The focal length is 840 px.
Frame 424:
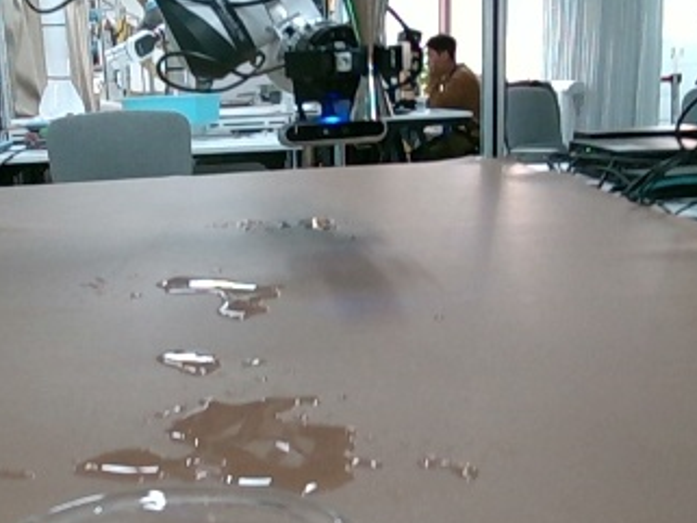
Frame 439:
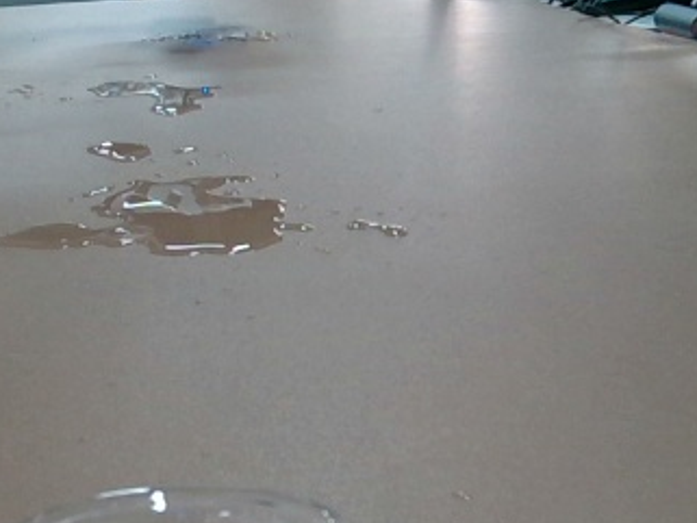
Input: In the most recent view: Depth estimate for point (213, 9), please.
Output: 136.4 cm.
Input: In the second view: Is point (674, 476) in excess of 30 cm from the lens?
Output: no
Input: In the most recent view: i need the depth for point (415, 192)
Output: Somewhere near 44.6 cm.
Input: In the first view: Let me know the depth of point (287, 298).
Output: Estimated at 71.2 cm.
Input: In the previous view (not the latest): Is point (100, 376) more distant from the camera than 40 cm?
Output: yes
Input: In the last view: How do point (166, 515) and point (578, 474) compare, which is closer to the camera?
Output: That's point (166, 515).
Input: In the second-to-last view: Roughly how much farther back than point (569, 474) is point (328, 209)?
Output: Roughly 81.1 cm farther from the camera.
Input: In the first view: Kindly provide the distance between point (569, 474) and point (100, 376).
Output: Close to 29.4 cm.
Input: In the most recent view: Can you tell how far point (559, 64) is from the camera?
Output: Roughly 79.3 cm.
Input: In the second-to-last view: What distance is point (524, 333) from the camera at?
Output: Looks like 59.9 cm.
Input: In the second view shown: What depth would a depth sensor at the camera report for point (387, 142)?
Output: Somewhere near 54.5 cm.
